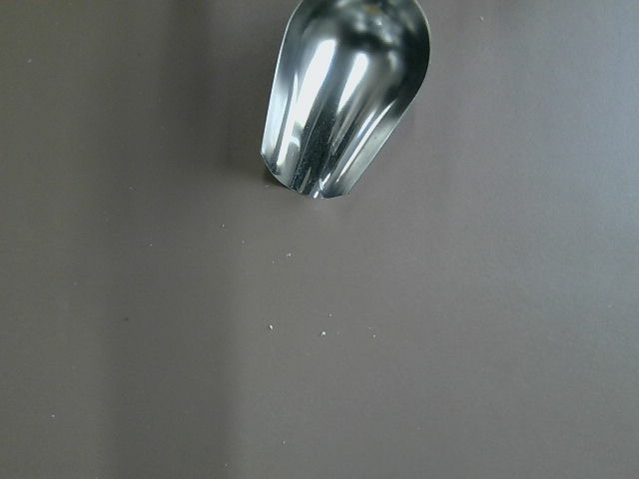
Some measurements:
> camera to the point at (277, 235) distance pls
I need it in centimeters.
About 34.2 centimeters from the camera.
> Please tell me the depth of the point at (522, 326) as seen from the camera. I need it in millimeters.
351 millimeters.
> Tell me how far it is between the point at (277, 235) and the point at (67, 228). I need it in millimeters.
Roughly 152 millimeters.
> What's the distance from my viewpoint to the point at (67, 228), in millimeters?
Maybe 336 millimeters.
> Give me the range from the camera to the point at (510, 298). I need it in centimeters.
I'd estimate 35.0 centimeters.
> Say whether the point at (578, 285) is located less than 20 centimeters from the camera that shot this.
No
